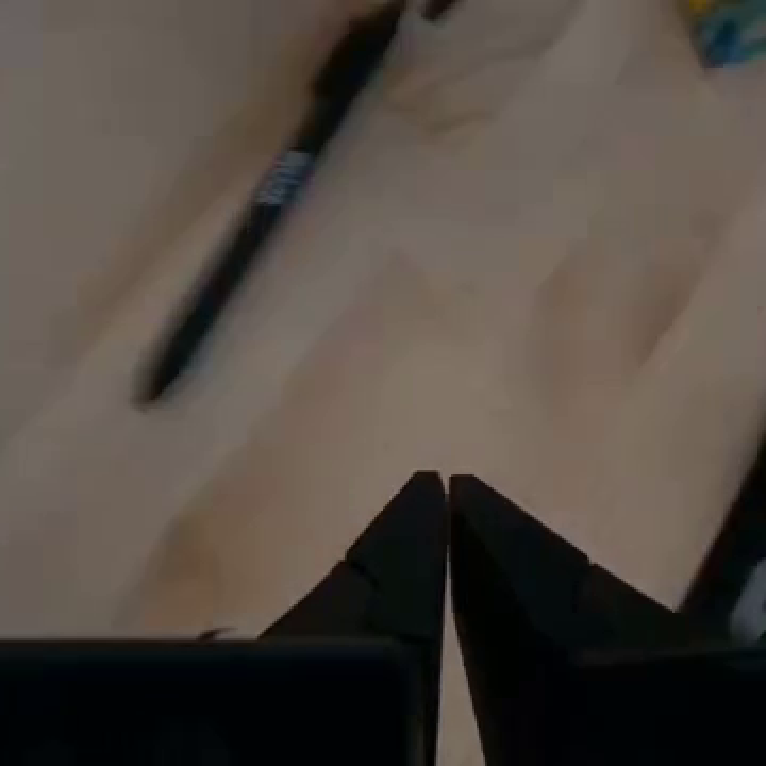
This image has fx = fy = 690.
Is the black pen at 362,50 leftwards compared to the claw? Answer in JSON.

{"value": true}

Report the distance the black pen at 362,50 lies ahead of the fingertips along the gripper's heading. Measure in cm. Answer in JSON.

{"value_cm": 14.1}

